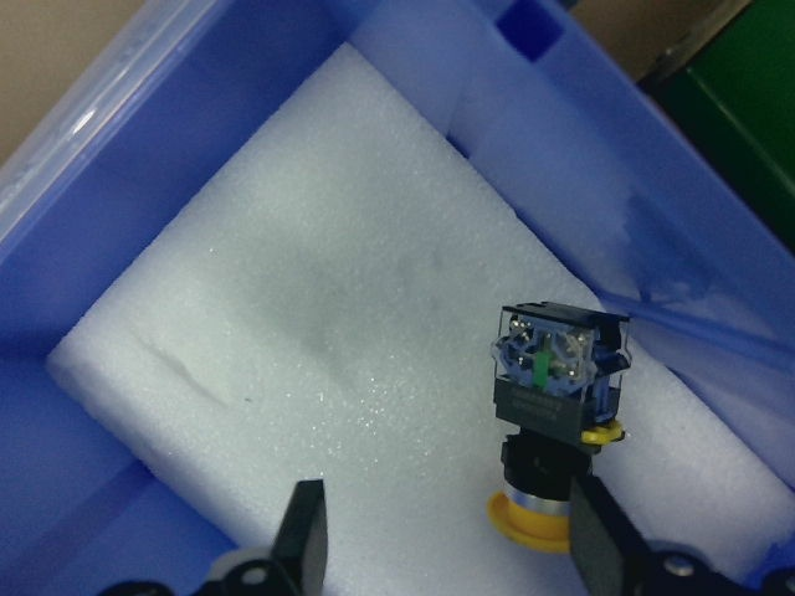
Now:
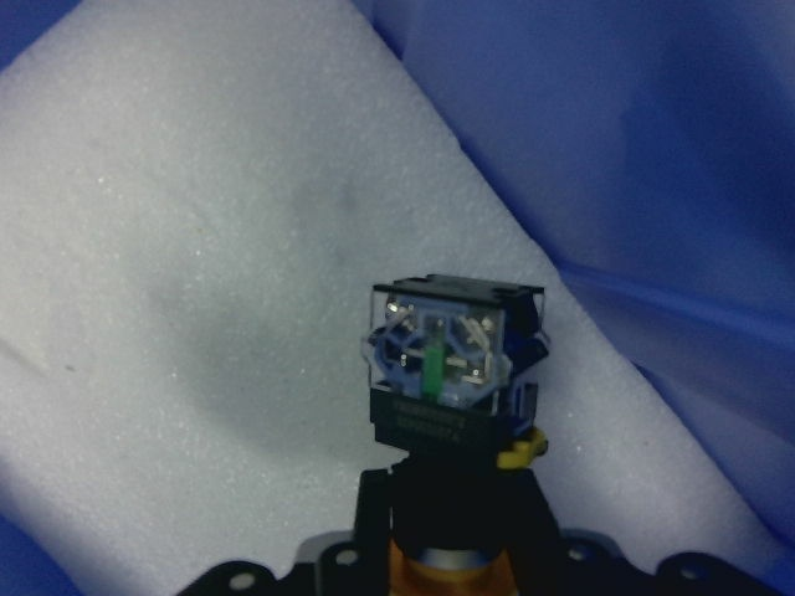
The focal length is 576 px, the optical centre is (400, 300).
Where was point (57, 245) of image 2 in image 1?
[235, 312]
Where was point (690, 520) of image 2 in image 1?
[726, 488]
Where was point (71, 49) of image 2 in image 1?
[239, 177]
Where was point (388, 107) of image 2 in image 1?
[461, 194]
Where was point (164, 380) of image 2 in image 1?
[314, 404]
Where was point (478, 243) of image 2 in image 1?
[536, 285]
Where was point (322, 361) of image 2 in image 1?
[427, 382]
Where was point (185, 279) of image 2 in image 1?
[325, 329]
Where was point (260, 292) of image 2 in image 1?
[378, 334]
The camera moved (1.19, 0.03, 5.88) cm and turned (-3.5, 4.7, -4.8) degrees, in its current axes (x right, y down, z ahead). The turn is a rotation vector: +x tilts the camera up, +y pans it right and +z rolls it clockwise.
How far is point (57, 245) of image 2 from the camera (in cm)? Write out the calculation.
In image 1: (235, 312)
Lens distortion: small
Without the rotation = (235, 312) rotated by (3.5, -4.7, 4.8) degrees = (183, 260)
Parallax in x = 183 − 57 = 126 px
Pixels from centre = 183 − 400 = -217 px
Depth = (focal length × move right − pixels from centre × move ahead) ÷ parallax = (576 × 1.19 − (-217) × 5.88) ÷ 126 = (685.44 − (-1275.96)) ÷ 126 = 1961.4 ÷ 126 = 15.6 cm
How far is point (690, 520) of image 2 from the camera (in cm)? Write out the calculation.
In image 1: (726, 488)
Lens distortion: small
Without the rotation = (726, 488) rotated by (3.5, -4.7, 4.8) degrees = (647, 466)
Parallax in y = 466 − 520 = -54 px
Pixels from centre = 466 − 300 = 166 px
Depth = (focal length × move down − pixels from centre × move ahead) ÷ parallax = (576 × 0.03 − 166 × 5.88) ÷ (-54) = (17.28 − 976.08) ÷ (-54) = -958.8 ÷ (-54) = 17.8 cm
